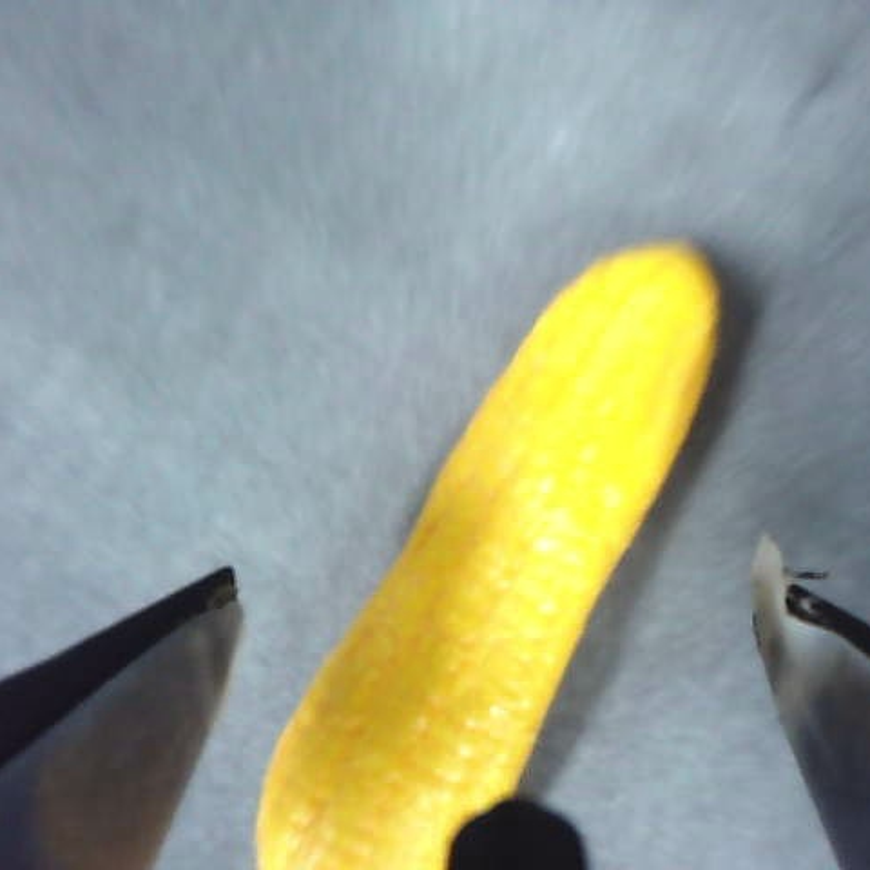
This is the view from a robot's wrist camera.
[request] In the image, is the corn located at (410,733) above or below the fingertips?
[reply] below
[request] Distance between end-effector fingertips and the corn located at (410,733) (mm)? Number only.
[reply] 27
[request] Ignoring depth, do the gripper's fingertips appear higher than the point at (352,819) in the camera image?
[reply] yes
